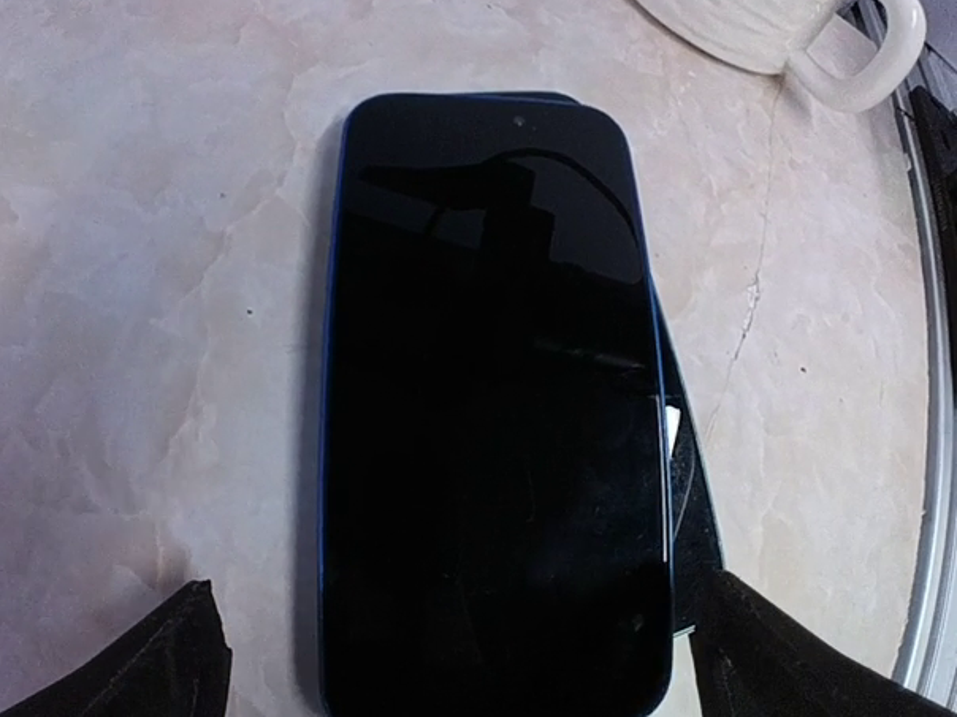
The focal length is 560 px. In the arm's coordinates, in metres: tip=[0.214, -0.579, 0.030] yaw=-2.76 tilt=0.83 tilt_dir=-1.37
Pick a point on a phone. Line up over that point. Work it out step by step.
Phone: pixel (498, 573)
Going straight down, the gripper lands at: (450, 609)
Offset right in the picture: about 0.009 m
Offset up in the picture: about 0.007 m
Picture right, in the arm's axes = (cos(yaw), sin(yaw)) = (cos(-2.76), sin(-2.76)) = (-0.928, -0.372)
Picture up, in the arm's axes = (-sin(yaw), cos(yaw)) = (0.372, -0.928)
Move = offset right * picture right + offset up * picture up = 0.009 * (-0.928, -0.372) + 0.007 * (0.372, -0.928) = (-0.006, -0.010) m
Target = tip + move = (0.214, -0.579) + (-0.006, -0.010) = (0.208, -0.589) m
Distance to move = sqrt((-0.006)^2 + (-0.010)^2) = 0.012 m
Already lined up (within 0.02 m)? 0.012 < 0.02, so yes
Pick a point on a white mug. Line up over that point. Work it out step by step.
White mug: pixel (751, 11)
Going straight down, the gripper lands at: (450, 609)
Offset right in the picture: about 0.113 m
Offset up in the picture: about 0.181 m
Picture right, in the arm's axes = (cos(yaw), sin(yaw)) = (cos(-2.76), sin(-2.76)) = (-0.928, -0.372)
Picture up, in the arm's axes = (-sin(yaw), cos(yaw)) = (0.372, -0.928)
Move = offset right * picture right + offset up * picture up = 0.113 * (-0.928, -0.372) + 0.181 * (0.372, -0.928) = (-0.038, -0.210) m
Target = tip + move = (0.214, -0.579) + (-0.038, -0.210) = (0.176, -0.789) m
Distance to move = sqrt((-0.038)^2 + (-0.210)^2) = 0.213 m
Already lined up (within 0.02 m)? 0.213 >= 0.02, so no
